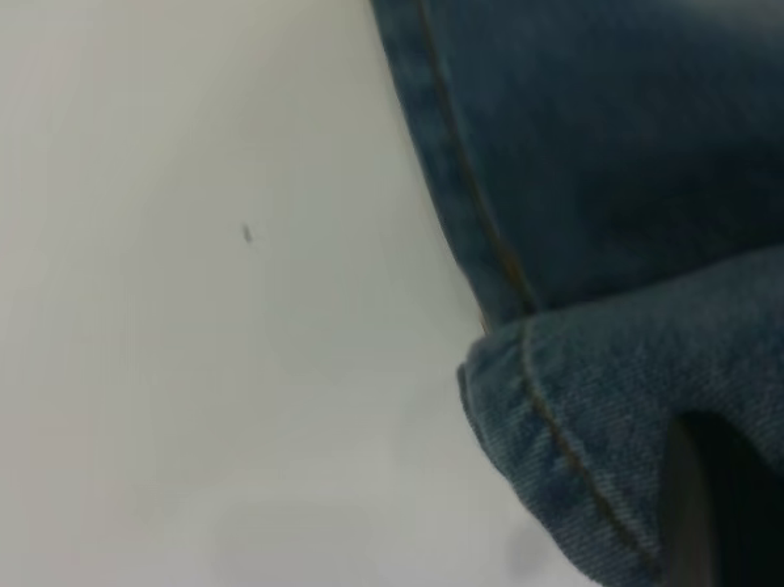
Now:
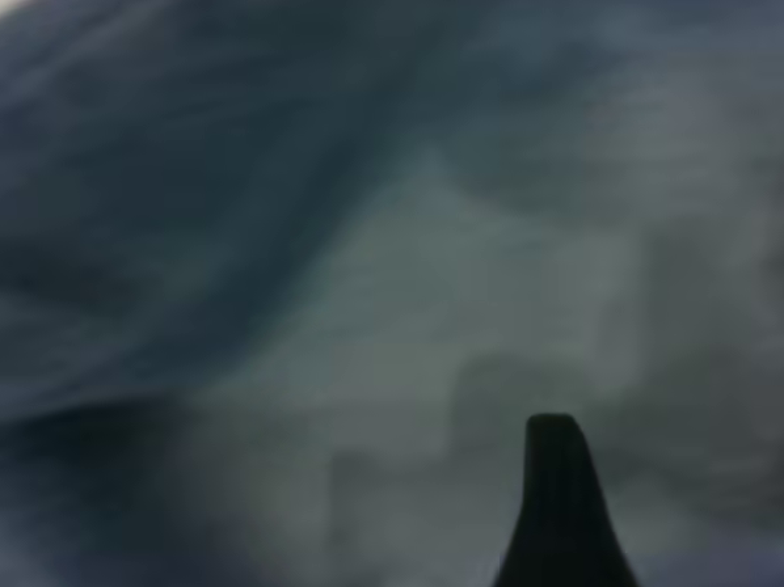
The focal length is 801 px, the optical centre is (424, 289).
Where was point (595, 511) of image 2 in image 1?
on the gripper
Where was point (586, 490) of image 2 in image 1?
on the gripper
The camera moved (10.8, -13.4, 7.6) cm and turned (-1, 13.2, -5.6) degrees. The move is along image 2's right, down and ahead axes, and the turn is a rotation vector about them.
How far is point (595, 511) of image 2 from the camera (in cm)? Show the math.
In image 1: it moves with the camera, so can't triangulate
Depth by eye: about 9.7 cm
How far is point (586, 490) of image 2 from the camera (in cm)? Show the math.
In image 1: it moves with the camera, so can't triangulate
Depth by eye: about 10.2 cm
